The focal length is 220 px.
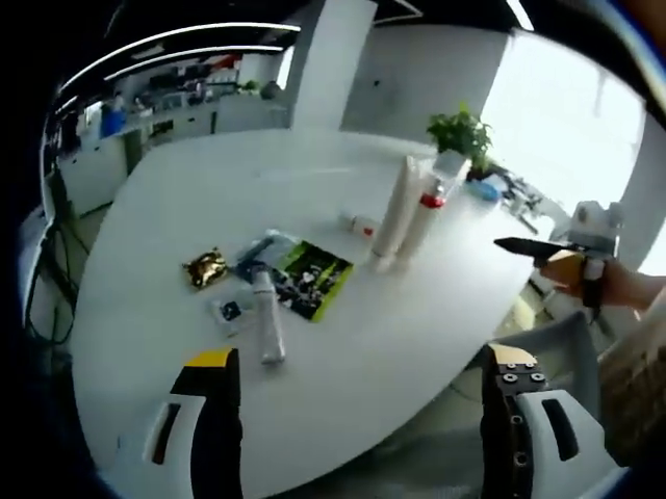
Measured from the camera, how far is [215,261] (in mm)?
269

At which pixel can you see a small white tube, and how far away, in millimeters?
(269, 327), 203 millimeters

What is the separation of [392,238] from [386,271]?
0.069 meters

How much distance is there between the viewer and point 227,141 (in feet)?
2.235

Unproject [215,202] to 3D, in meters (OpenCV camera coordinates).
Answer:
(-0.286, -0.111, 0.382)

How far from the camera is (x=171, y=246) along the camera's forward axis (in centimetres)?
27.1

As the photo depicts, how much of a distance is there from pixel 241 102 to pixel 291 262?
110.8 centimetres

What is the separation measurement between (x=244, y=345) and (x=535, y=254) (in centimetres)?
38.1

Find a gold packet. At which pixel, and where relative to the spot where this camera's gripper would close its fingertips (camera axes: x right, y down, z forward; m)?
(204,267), offset (-0.207, -0.034, 0.133)

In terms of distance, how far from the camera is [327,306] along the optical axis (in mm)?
273

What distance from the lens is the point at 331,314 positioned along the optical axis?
26.7 centimetres

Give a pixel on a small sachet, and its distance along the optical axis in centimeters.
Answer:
(231, 310), 23.0 centimeters

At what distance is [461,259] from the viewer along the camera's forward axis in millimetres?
424

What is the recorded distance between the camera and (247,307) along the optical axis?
240mm

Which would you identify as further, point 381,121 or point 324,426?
point 381,121

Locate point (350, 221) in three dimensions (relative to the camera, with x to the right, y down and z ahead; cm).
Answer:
(-0.7, -6.1, 39.1)

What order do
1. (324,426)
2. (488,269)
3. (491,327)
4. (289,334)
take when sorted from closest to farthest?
(324,426) < (289,334) < (491,327) < (488,269)

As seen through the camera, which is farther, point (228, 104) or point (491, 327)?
point (228, 104)

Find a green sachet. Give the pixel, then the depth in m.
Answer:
(310, 279), 0.296 m

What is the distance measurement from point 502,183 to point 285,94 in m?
2.757

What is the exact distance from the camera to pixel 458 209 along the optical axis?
2.057 feet

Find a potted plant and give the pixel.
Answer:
(458, 137)
